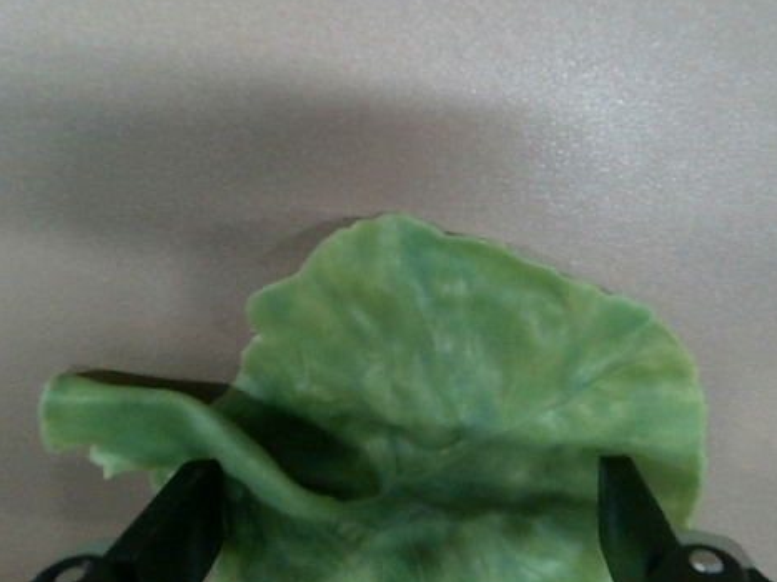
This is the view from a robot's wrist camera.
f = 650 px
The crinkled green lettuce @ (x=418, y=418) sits 0.033m from the gripper's fingertips.
